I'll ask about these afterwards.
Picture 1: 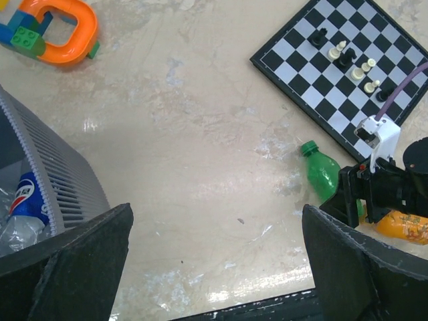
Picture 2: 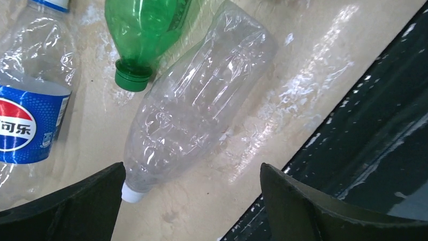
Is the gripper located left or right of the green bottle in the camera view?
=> right
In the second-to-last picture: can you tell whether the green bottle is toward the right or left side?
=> right
